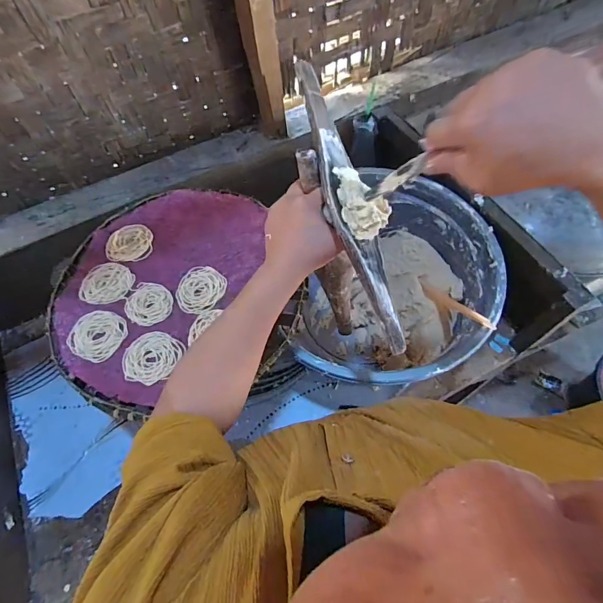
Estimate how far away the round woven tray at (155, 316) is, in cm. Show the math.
Endpoints: (245, 196), (91, 404)
Actual span ≈ 39.9 cm
Apparent span = √((245 − 91)² + (404 − 196)²) = 259 px
Focal length ≈ 370 px
Distance from the camera = focal length × actual span / apparent span = 370 × 39.9 / 259 = 57.0 cm
